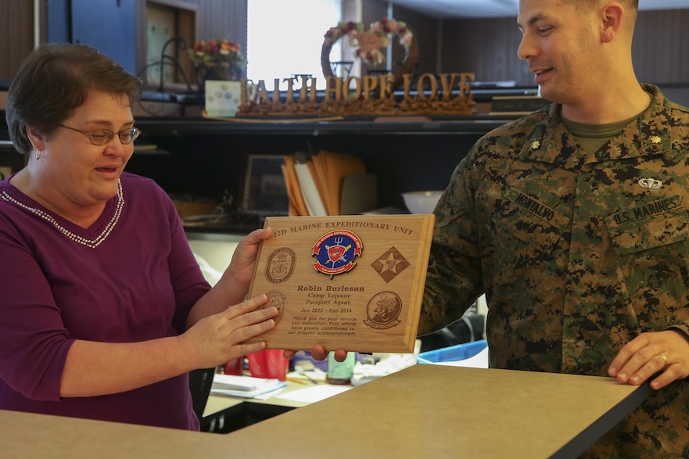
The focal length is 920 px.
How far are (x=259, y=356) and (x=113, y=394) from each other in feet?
4.37

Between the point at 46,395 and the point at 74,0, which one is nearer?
the point at 46,395

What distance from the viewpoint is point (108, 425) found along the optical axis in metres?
1.25

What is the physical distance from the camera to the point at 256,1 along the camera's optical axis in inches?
306

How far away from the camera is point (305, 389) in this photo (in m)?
2.85

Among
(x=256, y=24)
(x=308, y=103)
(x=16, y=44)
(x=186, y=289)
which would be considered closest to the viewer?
(x=186, y=289)

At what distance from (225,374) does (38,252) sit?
1472 mm

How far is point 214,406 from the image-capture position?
8.77 ft

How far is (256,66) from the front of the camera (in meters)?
7.69

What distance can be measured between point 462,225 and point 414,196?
1.12 metres

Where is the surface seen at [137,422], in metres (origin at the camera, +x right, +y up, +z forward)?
(-0.38, -0.36, 1.69)

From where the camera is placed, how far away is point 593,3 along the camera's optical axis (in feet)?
5.78

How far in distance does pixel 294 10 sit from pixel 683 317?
7.15 meters

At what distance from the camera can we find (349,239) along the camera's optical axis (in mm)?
1699

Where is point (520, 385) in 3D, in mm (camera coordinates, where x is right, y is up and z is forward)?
(288, -256, 1502)

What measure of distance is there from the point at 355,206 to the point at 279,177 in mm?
304

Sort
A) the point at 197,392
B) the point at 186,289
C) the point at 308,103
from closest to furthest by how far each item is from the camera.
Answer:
the point at 186,289 → the point at 197,392 → the point at 308,103

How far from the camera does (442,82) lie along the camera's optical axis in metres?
3.01

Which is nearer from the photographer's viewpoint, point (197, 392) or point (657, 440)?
point (657, 440)

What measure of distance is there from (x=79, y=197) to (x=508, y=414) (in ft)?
2.84

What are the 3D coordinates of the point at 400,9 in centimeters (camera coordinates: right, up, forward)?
(62, 241, 1013)

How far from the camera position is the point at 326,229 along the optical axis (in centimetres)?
174

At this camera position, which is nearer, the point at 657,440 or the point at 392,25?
the point at 657,440
